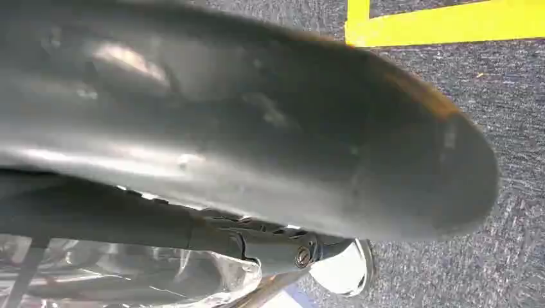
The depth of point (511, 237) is 19 in.
